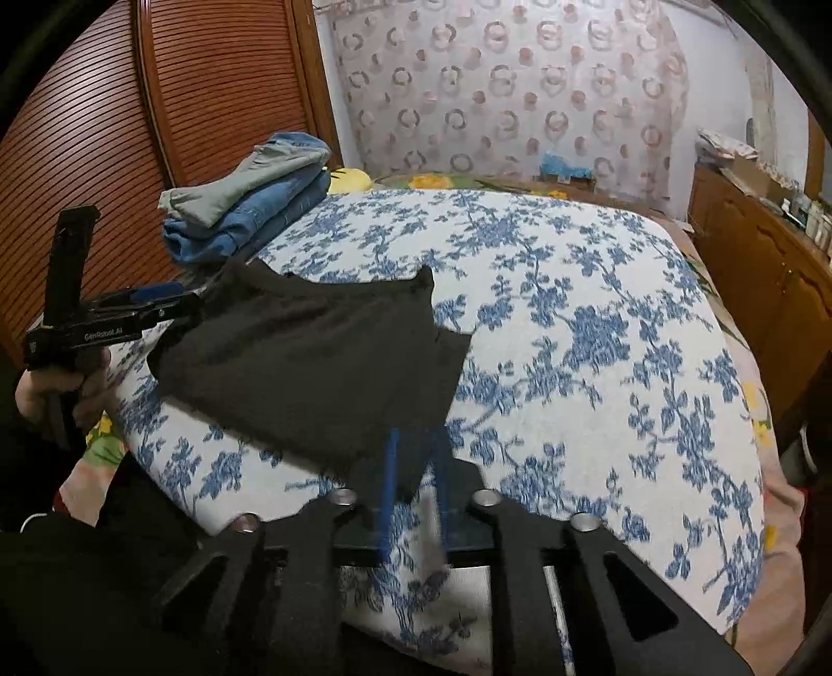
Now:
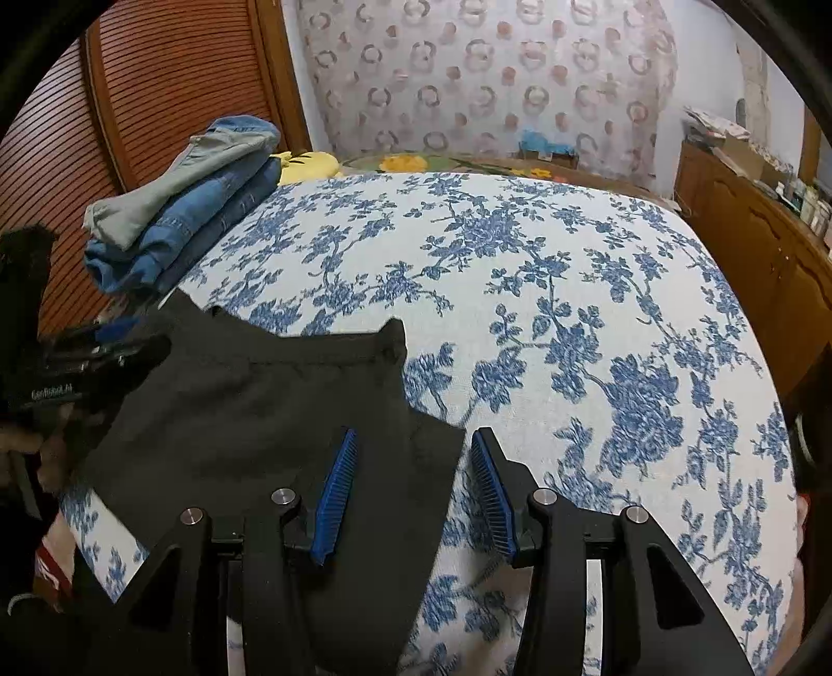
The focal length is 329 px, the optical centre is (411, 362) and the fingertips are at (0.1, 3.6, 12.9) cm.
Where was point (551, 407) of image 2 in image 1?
[529, 330]
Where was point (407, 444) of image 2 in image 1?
[432, 342]
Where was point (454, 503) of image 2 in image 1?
[463, 376]
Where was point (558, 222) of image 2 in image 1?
[550, 227]
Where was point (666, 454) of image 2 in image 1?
[614, 363]
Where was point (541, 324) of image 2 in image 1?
[527, 286]
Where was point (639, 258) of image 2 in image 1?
[611, 251]
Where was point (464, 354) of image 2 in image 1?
[473, 300]
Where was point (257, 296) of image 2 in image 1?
[323, 268]
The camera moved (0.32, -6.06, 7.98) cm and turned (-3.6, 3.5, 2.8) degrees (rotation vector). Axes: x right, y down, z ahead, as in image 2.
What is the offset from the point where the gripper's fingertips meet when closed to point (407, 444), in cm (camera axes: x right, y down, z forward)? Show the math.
Same point in image 1: (432, 342)
Lens distortion: small
Corrected for the turn = (432, 342) rotated by (3.6, -3.5, -2.8) degrees = (410, 321)
Disparity in y = 321 - 444 = -123 px
Pixels from centre = 321 - 362 = -41 px
Depth = (focal length * move down - pixels from centre * move ahead) / disparity = (329 * (-6.06) - (-41) * 7.98) / (-123) = (-1993.74 - (-327.18)) / (-123) = -1666.56 / (-123) = 13.5 cm
Right of the camera = (x - centre x) * depth / focal length = (407 - 411) * 13.5 / 329 = -0.2 cm
Down from the camera = (y - centre y) * depth / focal length = (444 - 362) * 13.5 / 329 = 3.4 cm
Offset = (right, down, depth) - fingertips = (-0.2, 3.4, 13.5) - (0.1, 3.6, 12.9) = (-0.3, -0.2, 0.6) cm
Between the fingers? maybe
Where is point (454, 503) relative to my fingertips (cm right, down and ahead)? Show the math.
Same point in image 1: (463, 376)
Lens distortion: small
Corrected for the turn = (463, 376) rotated by (3.6, -3.5, -2.8) degrees = (443, 353)
Disparity in y = 353 - 503 = -150 px
Pixels from centre = 353 - 362 = -9 px
Depth = (focal length * move down - pixels from centre * move ahead) / disparity = (329 * (-6.06) - (-9) * 7.98) / (-150) = (-1993.74 - (-71.82)) / (-150) = -1921.92 / (-150) = 12.8 cm
Right of the camera: about 1.8 cm
Down from the camera: about 5.9 cm
Offset = (right, down, depth) - fingertips = (1.8, 5.9, 12.8) - (0.1, 3.6, 12.9) = (1.7, 2.3, -0.1) cm
Between the fingers? no
